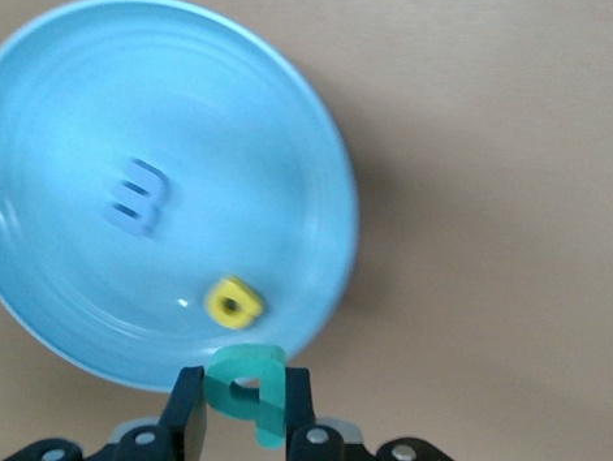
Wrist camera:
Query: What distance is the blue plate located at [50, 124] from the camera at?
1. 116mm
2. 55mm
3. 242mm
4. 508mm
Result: 3. 242mm
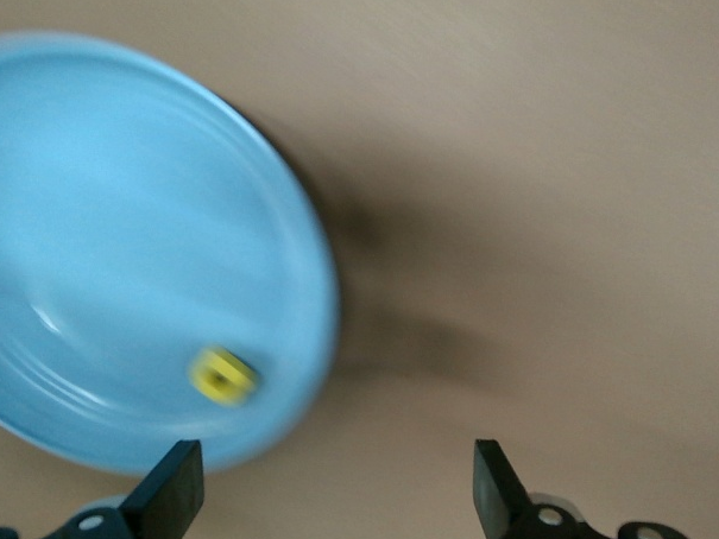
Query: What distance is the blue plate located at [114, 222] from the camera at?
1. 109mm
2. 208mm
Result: 2. 208mm
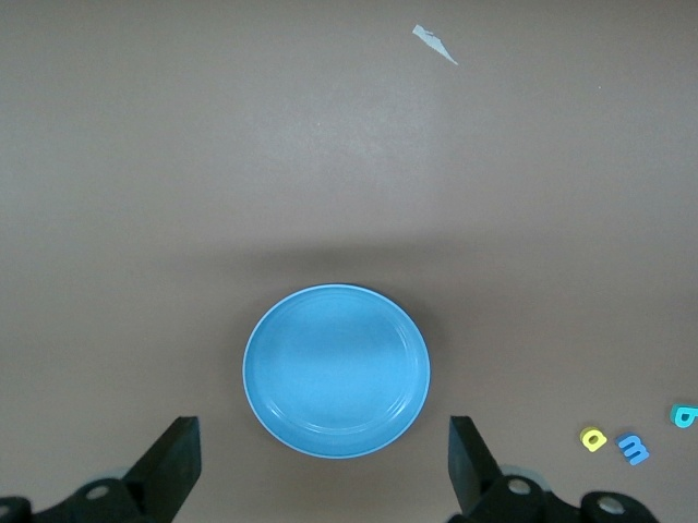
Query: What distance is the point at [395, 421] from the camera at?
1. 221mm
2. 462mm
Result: 2. 462mm
